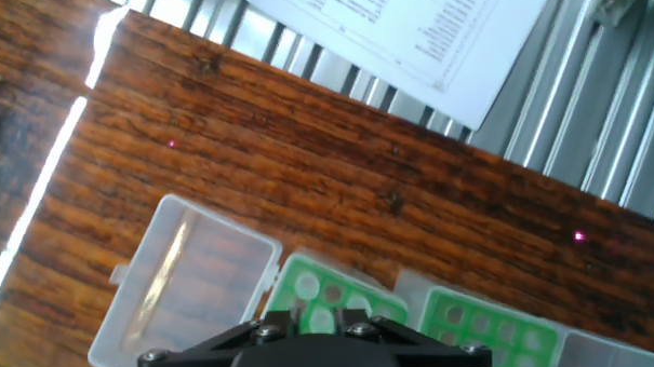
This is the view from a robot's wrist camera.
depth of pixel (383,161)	45.9 centimeters
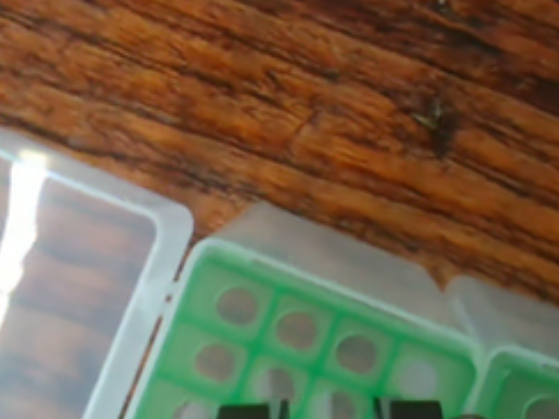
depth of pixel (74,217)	41.8 centimeters
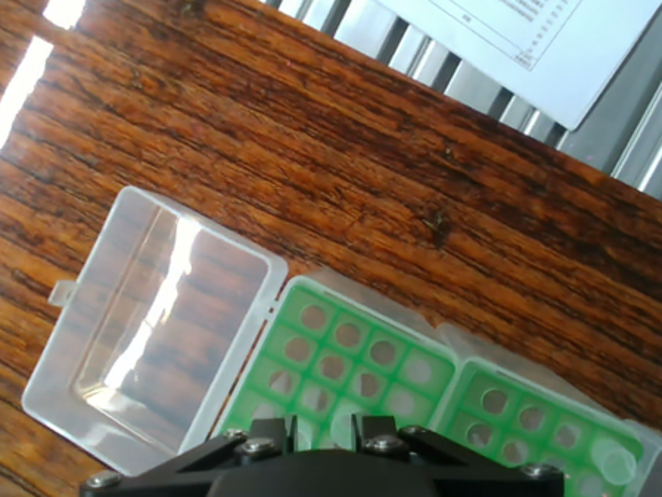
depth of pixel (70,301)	33.6 centimeters
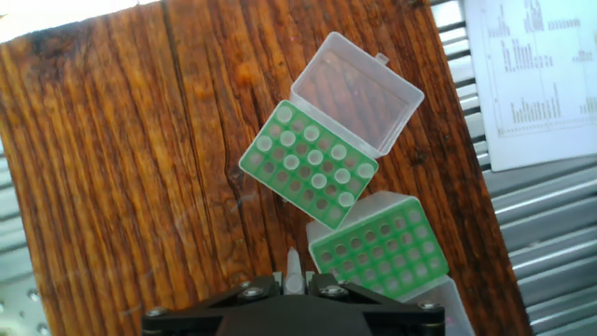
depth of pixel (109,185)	56.2 centimeters
